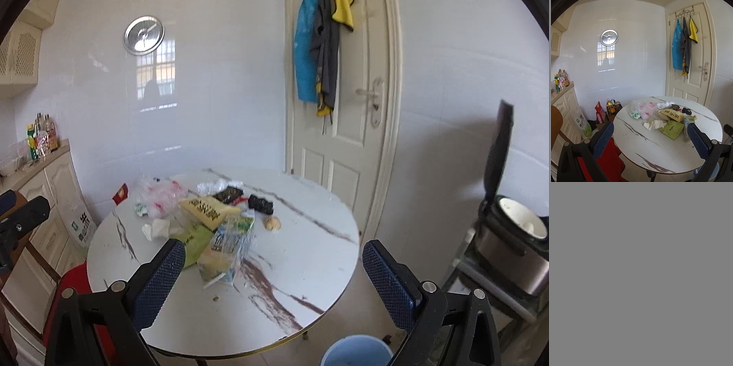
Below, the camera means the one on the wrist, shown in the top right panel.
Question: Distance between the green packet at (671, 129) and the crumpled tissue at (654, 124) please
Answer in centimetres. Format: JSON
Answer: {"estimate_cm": 7.7}

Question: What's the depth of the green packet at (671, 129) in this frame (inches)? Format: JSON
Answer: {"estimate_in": 13.0}

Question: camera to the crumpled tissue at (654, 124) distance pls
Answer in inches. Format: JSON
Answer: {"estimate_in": 14.5}

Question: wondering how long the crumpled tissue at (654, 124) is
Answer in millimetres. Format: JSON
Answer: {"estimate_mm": 83}

